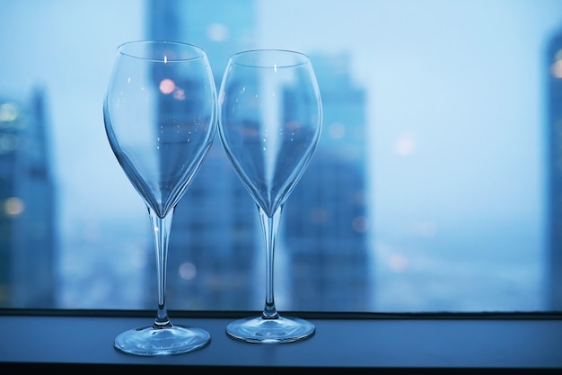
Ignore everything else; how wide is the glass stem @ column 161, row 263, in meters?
0.008m
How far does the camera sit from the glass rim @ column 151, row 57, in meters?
0.563m
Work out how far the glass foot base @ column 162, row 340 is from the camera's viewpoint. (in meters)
0.550m
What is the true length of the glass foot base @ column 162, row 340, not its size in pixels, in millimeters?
70mm
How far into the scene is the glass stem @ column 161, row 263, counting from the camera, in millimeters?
567mm
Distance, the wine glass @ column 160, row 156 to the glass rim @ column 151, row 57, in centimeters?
8.1cm
